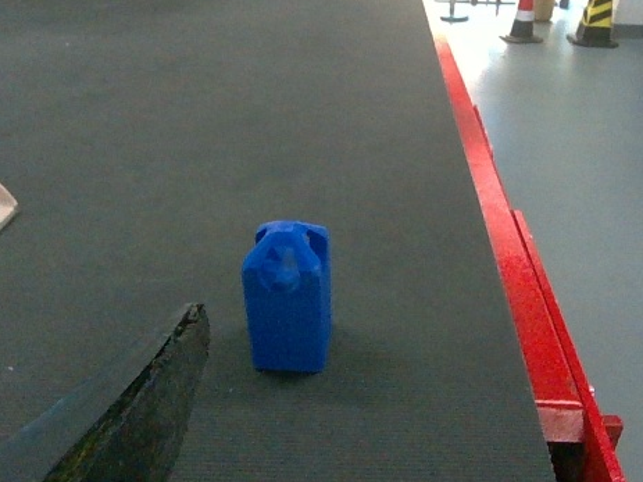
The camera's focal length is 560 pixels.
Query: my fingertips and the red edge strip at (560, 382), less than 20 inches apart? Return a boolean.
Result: true
